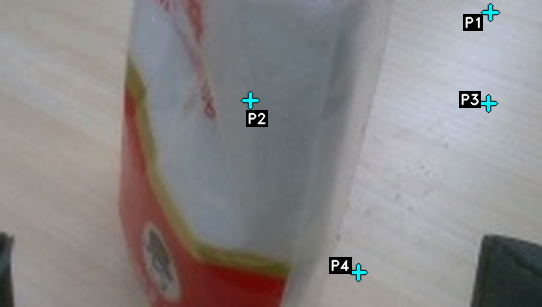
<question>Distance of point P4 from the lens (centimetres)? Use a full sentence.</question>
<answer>From the viewpoint of this photo, point P4 is 21.4 centimetres away.</answer>
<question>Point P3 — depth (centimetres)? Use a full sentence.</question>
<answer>From where the picture was taken, point P3 is about 31.9 centimetres away.</answer>
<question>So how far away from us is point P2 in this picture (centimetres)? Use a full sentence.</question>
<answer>In this image, the depth of point P2 is roughly 10.5 centimetres.</answer>
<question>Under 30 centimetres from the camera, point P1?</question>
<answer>No</answer>
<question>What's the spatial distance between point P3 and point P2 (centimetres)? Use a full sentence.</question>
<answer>Between point P3 and point P2, the distance is 24.1 centimetres.</answer>
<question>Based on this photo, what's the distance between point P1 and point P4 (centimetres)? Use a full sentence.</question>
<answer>distance from point P1 to point P4 is roughly 25.4 centimetres</answer>
